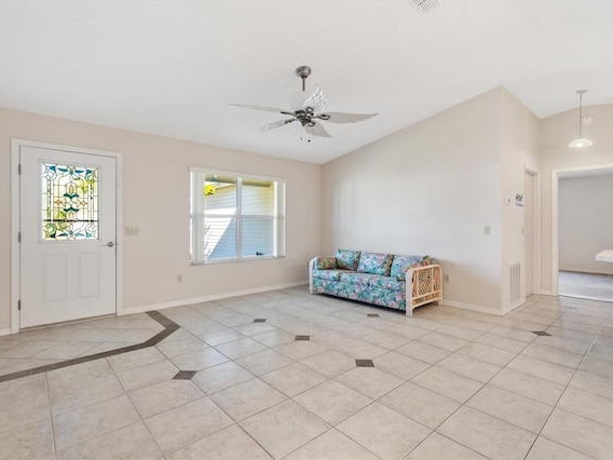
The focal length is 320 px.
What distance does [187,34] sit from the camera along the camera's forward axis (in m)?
2.72

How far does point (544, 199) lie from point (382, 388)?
16.6 ft

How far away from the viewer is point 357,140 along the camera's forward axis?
5691mm

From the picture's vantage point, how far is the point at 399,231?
17.9 feet

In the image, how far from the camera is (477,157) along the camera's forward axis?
457 centimetres

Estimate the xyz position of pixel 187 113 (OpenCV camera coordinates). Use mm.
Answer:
(-1515, -1474, 4105)

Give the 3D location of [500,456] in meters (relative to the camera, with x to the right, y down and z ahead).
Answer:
(1.02, 1.19, 1.71)

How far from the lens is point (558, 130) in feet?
17.9

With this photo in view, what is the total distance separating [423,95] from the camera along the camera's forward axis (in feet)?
14.2

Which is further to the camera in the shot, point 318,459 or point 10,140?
point 10,140

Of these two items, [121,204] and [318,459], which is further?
[121,204]

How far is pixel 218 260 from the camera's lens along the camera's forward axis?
5.37 metres

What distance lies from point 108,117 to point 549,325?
5.96 m

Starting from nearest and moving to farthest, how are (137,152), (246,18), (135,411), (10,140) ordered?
(135,411)
(246,18)
(10,140)
(137,152)

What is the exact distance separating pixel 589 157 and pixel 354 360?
521cm

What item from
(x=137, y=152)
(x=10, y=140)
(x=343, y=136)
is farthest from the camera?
(x=343, y=136)

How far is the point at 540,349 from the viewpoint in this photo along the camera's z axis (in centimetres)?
316

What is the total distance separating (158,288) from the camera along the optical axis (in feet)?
15.3

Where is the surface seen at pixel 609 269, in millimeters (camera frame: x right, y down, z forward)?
(7231, 941, 7750)

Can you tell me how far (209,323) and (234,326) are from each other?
35 centimetres

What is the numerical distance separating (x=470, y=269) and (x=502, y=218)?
0.83 metres

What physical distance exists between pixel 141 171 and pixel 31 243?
1524 mm

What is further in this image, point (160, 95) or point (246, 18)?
point (160, 95)
